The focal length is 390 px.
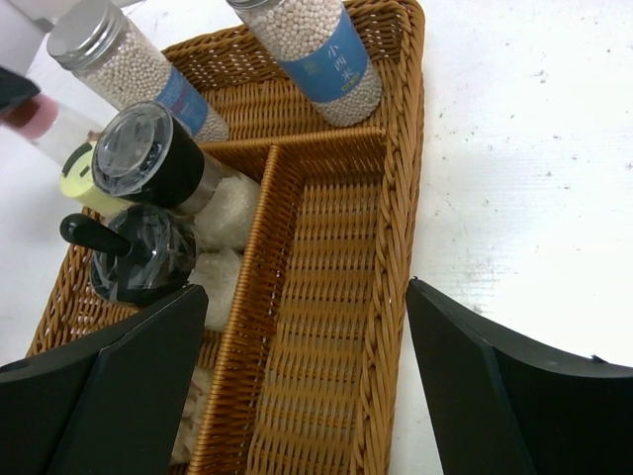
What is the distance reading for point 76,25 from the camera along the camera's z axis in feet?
0.891

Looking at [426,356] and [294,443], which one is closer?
[426,356]

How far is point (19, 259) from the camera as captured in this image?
18.59 inches

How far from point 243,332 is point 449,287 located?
14.3 centimetres

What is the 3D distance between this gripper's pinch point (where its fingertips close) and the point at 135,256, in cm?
12.5

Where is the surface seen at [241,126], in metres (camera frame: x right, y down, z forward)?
(-0.076, -0.115, 0.389)

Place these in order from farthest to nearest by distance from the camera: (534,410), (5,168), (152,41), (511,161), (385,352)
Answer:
(5,168)
(152,41)
(511,161)
(385,352)
(534,410)

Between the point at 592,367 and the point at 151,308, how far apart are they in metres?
0.109

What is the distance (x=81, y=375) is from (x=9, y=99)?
363 mm

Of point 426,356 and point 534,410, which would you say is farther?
point 426,356

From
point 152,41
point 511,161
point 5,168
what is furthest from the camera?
point 5,168

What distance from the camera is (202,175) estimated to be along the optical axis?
252mm

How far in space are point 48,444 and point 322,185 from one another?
0.276 metres

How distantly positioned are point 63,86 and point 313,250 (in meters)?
0.534

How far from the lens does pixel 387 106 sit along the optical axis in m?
0.322

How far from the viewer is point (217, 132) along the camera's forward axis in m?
0.369

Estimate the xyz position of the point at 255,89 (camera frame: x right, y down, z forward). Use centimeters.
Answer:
(-6.4, -15.5, 39.7)

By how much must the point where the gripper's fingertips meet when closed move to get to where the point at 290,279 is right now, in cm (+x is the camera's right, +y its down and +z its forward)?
(-1.7, 1.1, 15.7)

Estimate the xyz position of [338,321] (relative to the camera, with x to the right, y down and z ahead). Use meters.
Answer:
(0.015, 0.057, 0.280)

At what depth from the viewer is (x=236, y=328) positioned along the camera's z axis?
253mm

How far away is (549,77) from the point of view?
29.0 centimetres

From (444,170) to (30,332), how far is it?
45.1cm

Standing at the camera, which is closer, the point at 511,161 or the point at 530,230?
the point at 530,230

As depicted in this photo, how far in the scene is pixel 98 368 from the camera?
7.7 cm

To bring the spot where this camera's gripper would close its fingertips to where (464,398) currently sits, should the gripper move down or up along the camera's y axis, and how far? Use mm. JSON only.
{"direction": "down", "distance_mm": 17}

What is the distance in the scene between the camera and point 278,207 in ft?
0.971

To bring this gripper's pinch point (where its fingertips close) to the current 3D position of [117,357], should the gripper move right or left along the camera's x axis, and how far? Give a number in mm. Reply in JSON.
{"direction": "left", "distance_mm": 39}
